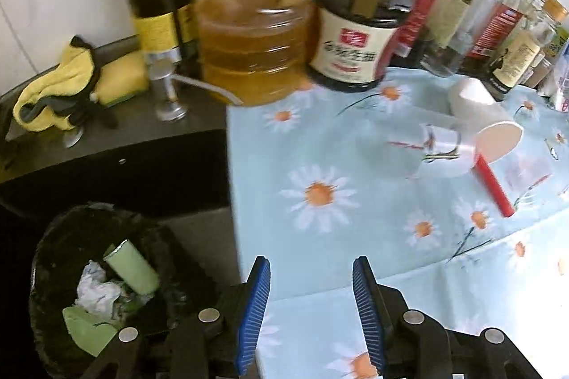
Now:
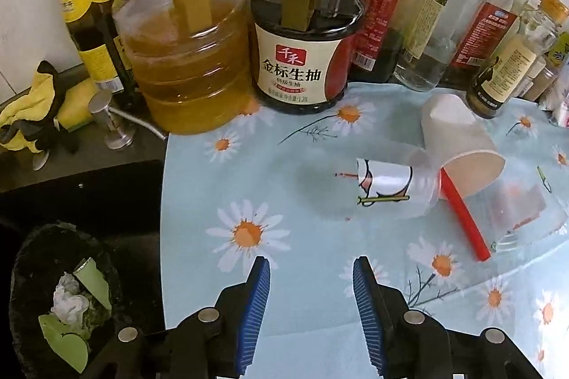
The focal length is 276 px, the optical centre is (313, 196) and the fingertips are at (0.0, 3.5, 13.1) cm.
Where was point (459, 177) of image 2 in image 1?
[486, 146]
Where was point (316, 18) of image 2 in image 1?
[378, 9]
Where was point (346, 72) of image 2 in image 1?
[389, 56]
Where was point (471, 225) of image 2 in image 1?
[497, 187]
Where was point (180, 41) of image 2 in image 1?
[263, 14]
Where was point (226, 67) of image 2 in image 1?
[295, 44]
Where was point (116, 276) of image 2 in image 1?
[167, 252]
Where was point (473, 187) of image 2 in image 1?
[496, 155]
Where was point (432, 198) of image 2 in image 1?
[474, 158]
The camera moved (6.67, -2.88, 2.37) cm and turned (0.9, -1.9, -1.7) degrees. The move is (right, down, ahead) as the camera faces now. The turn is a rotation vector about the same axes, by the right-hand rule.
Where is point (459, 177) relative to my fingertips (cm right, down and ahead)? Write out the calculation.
In image 1: (486, 146)
Lens distortion: too large to triangulate
Depth ≈ 23.5 cm
Right of the camera ≈ 13.8 cm
Down from the camera ≈ -1.8 cm
From the fingertips = (right, down, depth) - fingertips = (13.8, -1.8, 23.5) - (0.0, 3.5, 13.1) = (13.8, -5.3, 10.4) cm
Between the fingers? no
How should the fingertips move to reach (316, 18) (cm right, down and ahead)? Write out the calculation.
In image 1: (378, 9)
Lens distortion: too large to triangulate
Depth ≈ 17.6 cm
Right of the camera ≈ 0.2 cm
Down from the camera ≈ -13.4 cm
From the fingertips = (right, down, depth) - fingertips = (0.2, -13.4, 17.6) - (0.0, 3.5, 13.1) = (0.2, -16.9, 4.5) cm
Between the fingers? no
